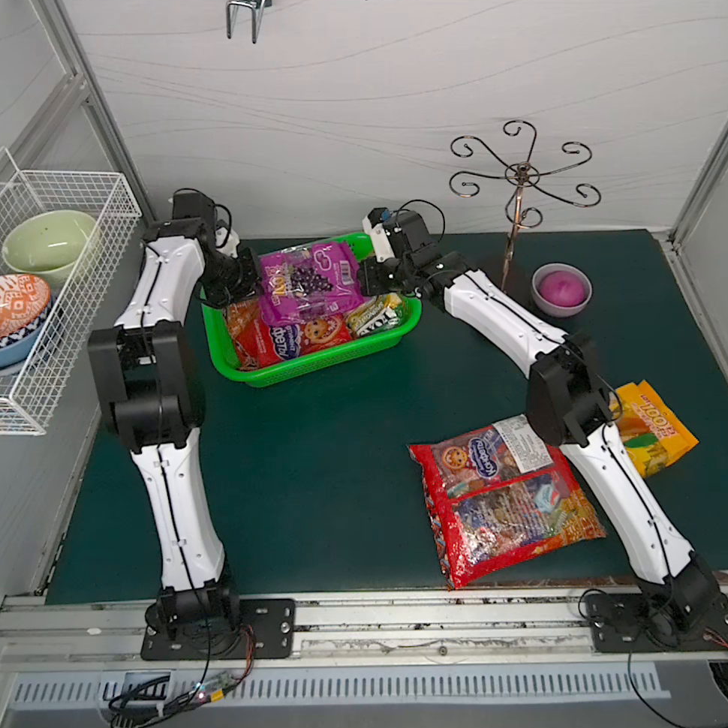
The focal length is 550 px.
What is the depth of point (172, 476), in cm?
60.5
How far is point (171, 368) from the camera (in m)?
0.575
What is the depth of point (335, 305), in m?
1.018
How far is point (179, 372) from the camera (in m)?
0.576
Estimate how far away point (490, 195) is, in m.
0.856
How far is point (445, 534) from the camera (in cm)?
80.9
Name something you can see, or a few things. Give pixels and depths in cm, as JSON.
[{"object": "blue bowl", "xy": [0, 356], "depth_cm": 57.7}]
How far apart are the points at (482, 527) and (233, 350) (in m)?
0.534
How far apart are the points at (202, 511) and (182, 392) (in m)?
0.171
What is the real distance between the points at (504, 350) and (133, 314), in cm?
45.3
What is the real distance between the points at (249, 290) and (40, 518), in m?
0.476
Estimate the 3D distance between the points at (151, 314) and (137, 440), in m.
0.134
